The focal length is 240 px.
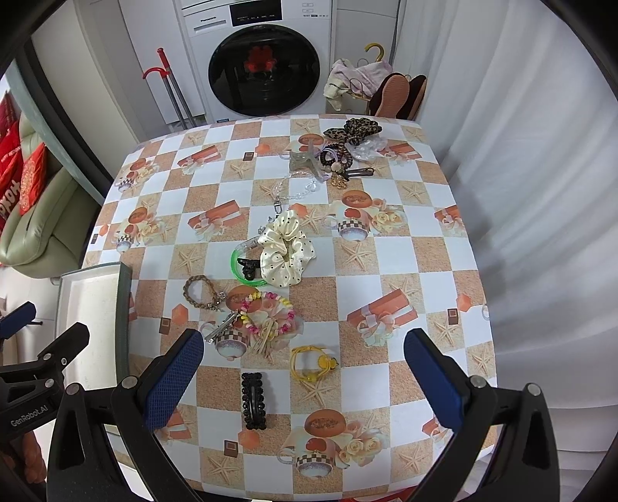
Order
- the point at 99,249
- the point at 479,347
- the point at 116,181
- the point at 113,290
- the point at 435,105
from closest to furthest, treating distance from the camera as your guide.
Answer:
the point at 479,347, the point at 113,290, the point at 99,249, the point at 116,181, the point at 435,105

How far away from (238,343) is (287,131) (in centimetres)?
42.8

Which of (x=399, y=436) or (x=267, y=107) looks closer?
(x=399, y=436)

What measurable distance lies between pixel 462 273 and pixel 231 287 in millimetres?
369

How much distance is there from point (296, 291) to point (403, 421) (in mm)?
240

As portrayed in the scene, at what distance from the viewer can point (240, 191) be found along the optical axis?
0.400 metres

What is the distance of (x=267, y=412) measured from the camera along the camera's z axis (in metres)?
0.263

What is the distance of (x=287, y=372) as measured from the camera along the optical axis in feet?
0.936

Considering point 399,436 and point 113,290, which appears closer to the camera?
point 399,436

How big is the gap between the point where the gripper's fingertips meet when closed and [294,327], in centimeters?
18.7

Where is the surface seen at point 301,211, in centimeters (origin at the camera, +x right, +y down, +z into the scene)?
(-0.2, -8.6, 38.0)

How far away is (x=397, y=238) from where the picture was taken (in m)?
0.359

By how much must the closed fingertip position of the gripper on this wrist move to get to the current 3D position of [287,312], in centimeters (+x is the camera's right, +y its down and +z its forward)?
(-2.2, 2.8, 18.8)

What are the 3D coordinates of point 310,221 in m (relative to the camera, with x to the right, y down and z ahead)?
(0.011, -0.066, 0.371)

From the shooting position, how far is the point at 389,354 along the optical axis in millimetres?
291

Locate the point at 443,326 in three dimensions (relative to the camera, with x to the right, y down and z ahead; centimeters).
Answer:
(20.8, 9.3, 30.1)

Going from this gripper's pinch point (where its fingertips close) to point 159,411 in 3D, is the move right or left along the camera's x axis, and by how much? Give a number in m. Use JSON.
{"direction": "left", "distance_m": 0.053}

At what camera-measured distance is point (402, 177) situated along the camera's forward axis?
0.411 metres

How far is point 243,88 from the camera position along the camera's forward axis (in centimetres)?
82.3

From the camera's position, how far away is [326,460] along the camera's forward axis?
23.1cm

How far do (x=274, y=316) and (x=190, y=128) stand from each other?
949mm

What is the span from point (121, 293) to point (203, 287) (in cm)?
14.9

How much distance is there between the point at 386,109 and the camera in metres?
0.665

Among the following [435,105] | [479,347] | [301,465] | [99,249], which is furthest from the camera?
[435,105]

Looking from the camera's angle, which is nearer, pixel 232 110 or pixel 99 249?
pixel 99 249

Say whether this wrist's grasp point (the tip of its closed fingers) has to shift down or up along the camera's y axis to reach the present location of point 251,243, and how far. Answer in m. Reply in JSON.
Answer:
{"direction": "up", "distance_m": 0.066}

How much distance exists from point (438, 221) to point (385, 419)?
0.333 m
